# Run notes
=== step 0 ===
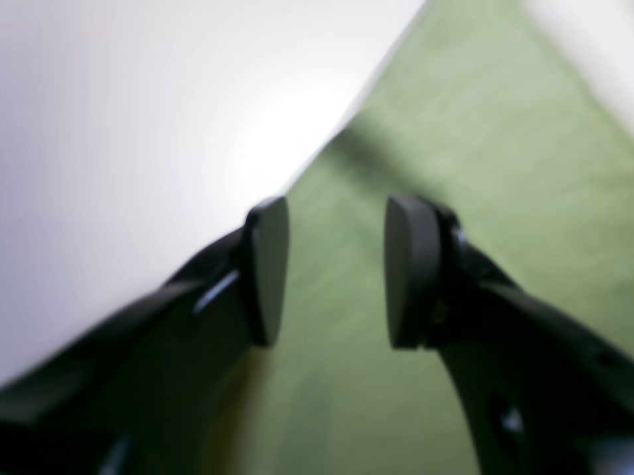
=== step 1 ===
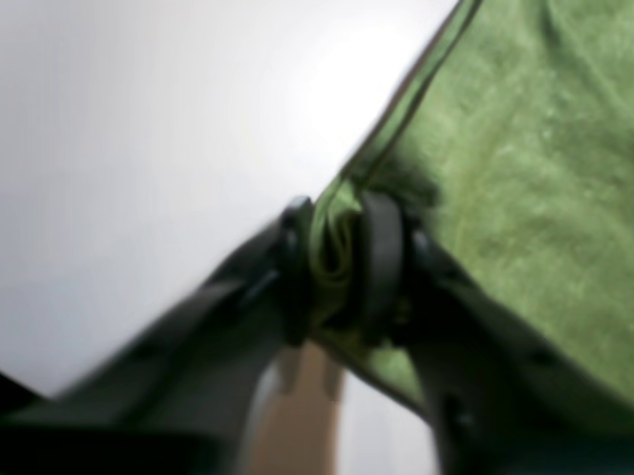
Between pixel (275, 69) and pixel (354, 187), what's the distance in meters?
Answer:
0.042 m
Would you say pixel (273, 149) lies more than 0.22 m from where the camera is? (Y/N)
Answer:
N
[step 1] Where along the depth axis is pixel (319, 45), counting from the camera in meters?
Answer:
0.111 m
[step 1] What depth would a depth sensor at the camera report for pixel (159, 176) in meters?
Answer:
0.104 m
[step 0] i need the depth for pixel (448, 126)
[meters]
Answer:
0.227 m
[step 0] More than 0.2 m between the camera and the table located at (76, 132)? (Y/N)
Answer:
N
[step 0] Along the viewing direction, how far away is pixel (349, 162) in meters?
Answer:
0.194 m
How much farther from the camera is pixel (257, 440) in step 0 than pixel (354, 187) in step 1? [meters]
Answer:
0.042 m
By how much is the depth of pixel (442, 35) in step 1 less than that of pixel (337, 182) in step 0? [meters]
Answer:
0.071 m
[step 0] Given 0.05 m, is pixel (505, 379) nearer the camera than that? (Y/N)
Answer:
N
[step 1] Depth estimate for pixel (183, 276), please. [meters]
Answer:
0.106 m
